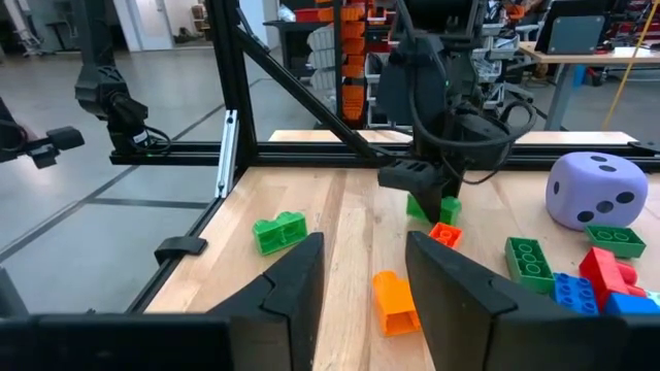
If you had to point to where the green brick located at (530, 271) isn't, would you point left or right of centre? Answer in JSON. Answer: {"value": "left"}
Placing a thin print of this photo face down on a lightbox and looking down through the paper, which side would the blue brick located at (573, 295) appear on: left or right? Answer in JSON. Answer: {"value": "left"}
